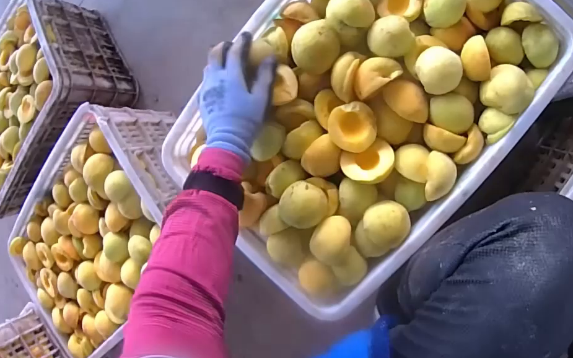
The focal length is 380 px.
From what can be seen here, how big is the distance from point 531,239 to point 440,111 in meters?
0.22

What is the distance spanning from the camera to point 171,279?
0.33 metres

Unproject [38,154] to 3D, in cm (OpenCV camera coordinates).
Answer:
(-58.4, -5.1, 74.7)

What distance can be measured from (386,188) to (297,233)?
13.2 cm

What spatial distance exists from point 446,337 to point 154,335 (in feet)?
0.81

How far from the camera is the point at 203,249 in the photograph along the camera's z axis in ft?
1.18

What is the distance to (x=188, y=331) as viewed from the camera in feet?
0.98

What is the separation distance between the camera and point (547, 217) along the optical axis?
249mm

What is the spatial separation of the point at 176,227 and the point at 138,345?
12.8 centimetres

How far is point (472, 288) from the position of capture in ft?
0.92

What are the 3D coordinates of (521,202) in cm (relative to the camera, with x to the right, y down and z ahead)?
(20.0, 2.1, 28.1)

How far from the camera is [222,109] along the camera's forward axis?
17.12 inches

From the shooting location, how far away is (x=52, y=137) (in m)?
0.74

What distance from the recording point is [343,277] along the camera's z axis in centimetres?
48.8

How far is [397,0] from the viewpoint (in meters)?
0.44

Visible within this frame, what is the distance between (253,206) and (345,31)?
25.9 cm

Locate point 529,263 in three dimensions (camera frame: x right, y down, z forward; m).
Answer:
(0.183, 0.067, 0.243)
